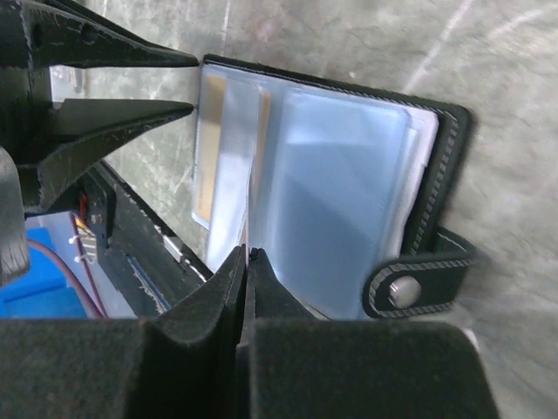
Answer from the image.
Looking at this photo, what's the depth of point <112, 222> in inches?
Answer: 15 in
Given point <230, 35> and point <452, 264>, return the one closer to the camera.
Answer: Point <452, 264>
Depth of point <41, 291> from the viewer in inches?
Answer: 22 in
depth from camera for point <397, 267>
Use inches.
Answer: 5 in
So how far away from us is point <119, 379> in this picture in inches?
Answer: 1 in
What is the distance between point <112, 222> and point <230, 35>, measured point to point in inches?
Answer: 10 in
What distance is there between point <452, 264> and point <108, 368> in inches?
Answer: 5 in
